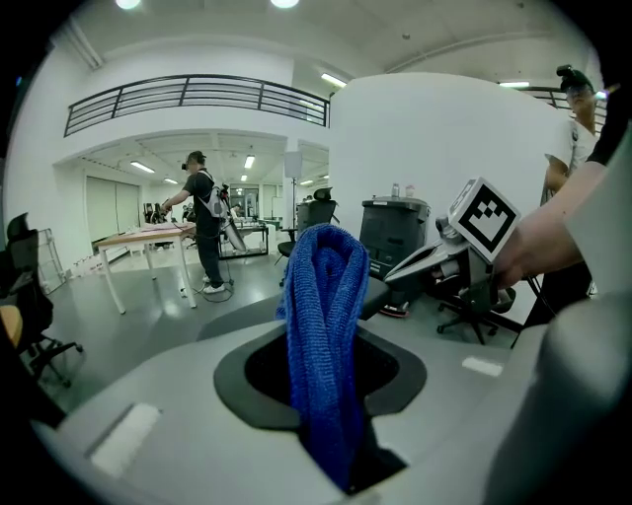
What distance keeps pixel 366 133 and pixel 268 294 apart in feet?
9.04

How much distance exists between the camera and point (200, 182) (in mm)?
1098

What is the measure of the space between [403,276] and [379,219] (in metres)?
1.15

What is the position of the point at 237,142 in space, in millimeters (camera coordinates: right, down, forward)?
(-1758, -2286, 2589)

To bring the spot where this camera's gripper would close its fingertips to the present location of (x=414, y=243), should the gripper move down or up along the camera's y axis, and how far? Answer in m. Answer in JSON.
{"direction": "up", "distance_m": 0.091}

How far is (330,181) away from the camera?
2.98 metres

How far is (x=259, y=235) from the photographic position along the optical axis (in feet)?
10.68

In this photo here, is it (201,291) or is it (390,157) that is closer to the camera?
(201,291)

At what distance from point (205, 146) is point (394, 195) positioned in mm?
3874

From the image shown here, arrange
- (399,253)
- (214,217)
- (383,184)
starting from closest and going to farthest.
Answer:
(399,253)
(214,217)
(383,184)

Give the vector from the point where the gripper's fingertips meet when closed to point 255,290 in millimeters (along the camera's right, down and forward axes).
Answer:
(-738, 439, 1491)

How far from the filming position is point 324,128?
8.919 feet

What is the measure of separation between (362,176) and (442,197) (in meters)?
1.29

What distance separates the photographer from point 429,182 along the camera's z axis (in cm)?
140.5

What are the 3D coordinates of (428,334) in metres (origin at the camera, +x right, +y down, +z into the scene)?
(0.906, 0.725, 0.967)

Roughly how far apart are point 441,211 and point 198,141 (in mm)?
4282

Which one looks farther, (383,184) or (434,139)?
(383,184)

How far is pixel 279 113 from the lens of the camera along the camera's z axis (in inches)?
91.19

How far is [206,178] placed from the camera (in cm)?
114.6

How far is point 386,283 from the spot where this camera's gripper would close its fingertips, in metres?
0.14

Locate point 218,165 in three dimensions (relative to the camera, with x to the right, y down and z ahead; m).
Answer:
(-3.207, -2.658, 3.887)

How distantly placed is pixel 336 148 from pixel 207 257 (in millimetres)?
2942

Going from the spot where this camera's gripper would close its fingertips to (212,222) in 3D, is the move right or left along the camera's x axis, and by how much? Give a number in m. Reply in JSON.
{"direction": "left", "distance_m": 1.070}

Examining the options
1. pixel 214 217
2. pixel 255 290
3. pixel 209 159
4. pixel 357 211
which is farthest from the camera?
pixel 209 159

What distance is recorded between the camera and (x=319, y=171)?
4.77 metres

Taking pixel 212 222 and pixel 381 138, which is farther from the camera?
pixel 381 138

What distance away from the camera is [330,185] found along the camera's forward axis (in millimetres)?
2997
